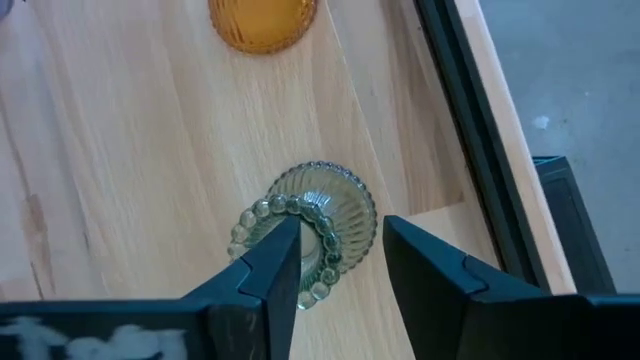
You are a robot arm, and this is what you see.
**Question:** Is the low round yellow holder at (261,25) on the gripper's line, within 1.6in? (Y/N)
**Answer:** N

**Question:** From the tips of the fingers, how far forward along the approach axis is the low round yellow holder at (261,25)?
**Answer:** Approx. 11.2cm

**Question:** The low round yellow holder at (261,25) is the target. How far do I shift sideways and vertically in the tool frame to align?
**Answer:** 4.4cm to the left and 7.2cm up

